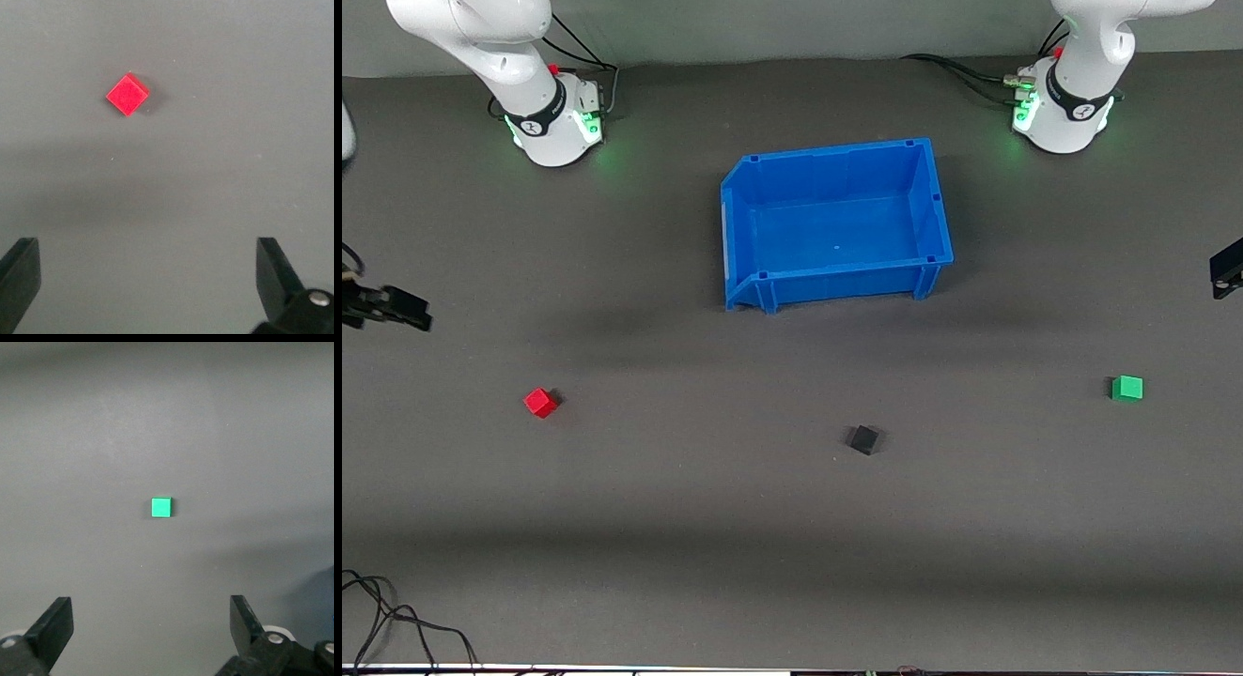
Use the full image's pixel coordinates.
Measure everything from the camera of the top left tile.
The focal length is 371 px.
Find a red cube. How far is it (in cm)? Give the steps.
Pixel: (128, 94)
Edges: (115, 108), (141, 81)
Apparent size = √((141 - 115)² + (108 - 81)²) = 37 px
True size ≈ 4.4 cm
Distance = focal length · true size / apparent size = 371 · 4.4 / 37 = 44.1 cm
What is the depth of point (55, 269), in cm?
50.9
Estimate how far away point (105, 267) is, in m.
0.508
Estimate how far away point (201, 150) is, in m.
0.471
